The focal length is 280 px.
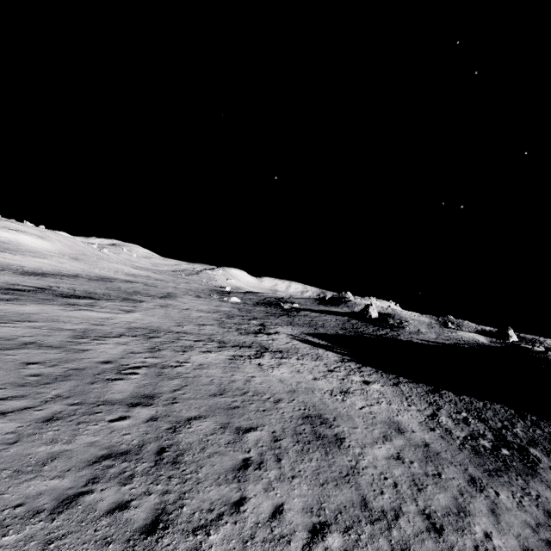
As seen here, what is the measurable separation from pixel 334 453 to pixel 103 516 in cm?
833

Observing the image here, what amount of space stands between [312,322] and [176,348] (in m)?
36.2

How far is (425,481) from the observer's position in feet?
35.6

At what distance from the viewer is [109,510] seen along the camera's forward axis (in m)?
6.63

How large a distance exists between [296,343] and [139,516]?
28229 millimetres

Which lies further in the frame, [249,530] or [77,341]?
[77,341]

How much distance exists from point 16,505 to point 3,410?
4657 mm

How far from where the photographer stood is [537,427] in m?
18.6

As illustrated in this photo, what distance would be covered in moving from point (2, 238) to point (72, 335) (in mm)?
66939

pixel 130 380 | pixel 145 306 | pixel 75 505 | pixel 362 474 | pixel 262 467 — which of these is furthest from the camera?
pixel 145 306

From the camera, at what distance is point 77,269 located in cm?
6066

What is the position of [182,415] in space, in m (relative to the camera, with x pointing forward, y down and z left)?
(11.63, 5.91, 3.91)

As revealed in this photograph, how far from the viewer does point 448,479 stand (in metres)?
11.4

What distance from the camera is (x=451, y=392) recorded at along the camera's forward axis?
78.1 feet

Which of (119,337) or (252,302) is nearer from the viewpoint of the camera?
(119,337)

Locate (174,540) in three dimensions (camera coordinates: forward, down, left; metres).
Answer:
(6.26, 6.02, 2.30)

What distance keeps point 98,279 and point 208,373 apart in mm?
49156

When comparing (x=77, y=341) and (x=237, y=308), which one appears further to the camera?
(x=237, y=308)

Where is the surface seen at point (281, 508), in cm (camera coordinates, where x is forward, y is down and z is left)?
(788, 666, -16)

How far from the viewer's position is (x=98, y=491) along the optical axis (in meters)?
7.08

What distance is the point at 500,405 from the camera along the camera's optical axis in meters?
21.8

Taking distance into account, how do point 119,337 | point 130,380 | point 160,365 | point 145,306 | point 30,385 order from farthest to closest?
point 145,306 > point 119,337 > point 160,365 > point 130,380 > point 30,385

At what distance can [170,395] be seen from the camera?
13.1 metres
